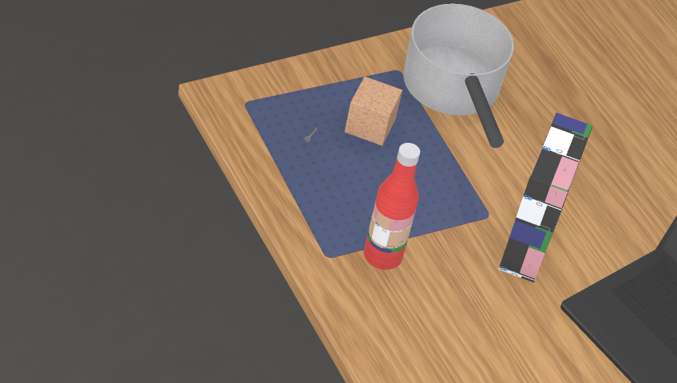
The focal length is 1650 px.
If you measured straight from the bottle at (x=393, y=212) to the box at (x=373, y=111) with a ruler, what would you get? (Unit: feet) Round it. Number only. 1
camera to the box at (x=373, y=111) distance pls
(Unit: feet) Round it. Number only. 9
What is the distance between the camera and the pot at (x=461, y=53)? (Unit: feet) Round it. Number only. 9
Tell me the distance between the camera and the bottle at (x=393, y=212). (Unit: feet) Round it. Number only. 8
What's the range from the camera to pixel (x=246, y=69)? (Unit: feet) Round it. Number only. 9
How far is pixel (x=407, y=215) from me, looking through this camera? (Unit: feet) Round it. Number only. 8
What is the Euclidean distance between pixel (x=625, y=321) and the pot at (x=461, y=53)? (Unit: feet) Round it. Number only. 2
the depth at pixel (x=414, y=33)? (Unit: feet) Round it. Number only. 9
